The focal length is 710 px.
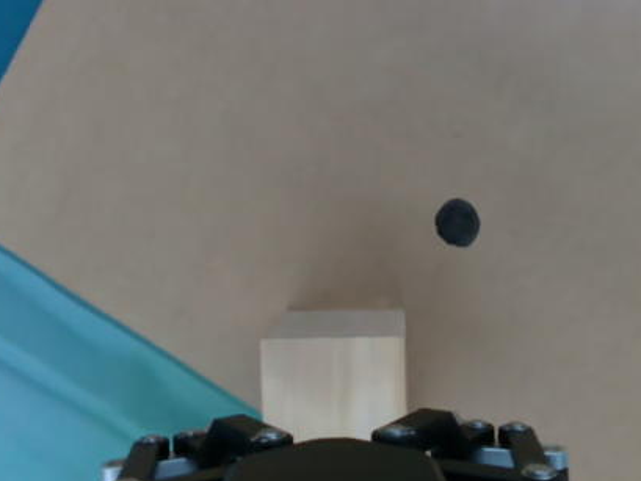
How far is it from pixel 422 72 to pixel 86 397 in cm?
23.1

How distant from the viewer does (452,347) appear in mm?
335

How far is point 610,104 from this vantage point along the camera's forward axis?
12.50 inches

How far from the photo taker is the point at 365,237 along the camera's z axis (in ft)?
1.101

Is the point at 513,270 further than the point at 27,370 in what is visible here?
No

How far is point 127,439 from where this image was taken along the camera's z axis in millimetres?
364

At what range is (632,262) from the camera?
321mm

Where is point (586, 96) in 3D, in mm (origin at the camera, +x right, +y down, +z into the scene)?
(120, -65, 318)

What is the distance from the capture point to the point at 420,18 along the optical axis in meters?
0.325

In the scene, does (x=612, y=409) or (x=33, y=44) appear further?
(x=33, y=44)

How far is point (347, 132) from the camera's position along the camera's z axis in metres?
0.333

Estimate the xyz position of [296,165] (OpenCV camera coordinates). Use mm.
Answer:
(-11, -36, 337)

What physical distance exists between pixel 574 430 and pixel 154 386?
205 mm

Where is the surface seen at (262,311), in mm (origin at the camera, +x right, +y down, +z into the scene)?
(-28, 34, 346)

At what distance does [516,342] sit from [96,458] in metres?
0.220

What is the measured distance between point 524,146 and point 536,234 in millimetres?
41

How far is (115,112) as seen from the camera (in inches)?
13.63

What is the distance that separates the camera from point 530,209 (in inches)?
12.79

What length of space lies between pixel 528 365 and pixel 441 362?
41mm

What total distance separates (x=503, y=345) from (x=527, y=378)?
19 millimetres
